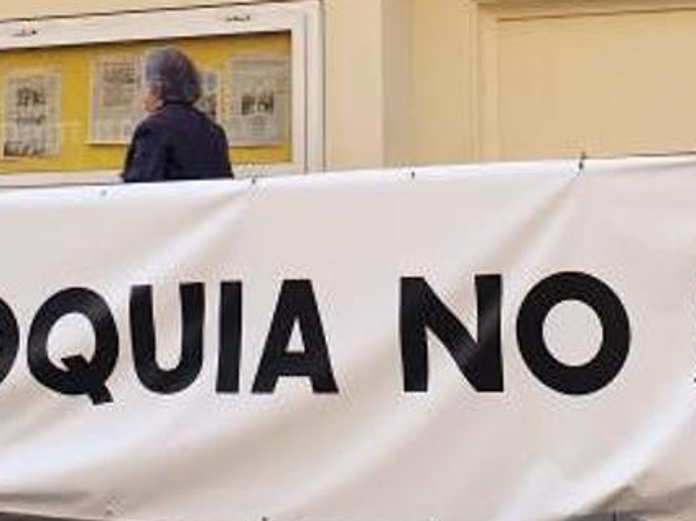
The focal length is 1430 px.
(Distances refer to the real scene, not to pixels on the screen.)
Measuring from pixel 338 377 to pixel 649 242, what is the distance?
46.7 inches

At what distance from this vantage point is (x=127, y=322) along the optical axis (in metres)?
5.36

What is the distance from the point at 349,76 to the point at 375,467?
295 centimetres

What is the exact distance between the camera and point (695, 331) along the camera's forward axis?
4.72m

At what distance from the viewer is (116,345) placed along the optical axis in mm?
5367

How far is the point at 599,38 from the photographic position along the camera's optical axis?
7.49m

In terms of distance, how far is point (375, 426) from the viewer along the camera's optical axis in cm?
502

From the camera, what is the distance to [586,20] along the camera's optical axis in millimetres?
7519

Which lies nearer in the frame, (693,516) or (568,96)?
(693,516)

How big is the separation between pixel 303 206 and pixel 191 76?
149 centimetres

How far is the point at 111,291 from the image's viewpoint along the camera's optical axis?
17.8 ft

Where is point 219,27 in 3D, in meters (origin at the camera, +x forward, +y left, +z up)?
(7.67, 0.68, 1.25)

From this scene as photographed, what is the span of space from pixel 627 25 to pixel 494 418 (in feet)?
10.7

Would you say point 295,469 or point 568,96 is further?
point 568,96

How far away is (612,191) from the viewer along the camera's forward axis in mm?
4878

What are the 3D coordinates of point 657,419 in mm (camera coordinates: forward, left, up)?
(4727, -1029, -530)

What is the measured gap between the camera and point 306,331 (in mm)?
5151

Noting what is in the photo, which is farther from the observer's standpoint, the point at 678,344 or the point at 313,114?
the point at 313,114

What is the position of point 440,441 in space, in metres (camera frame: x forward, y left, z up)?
(4.94, -0.32, -0.62)

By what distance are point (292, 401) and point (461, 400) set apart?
62cm

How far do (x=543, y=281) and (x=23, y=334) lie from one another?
1993 mm
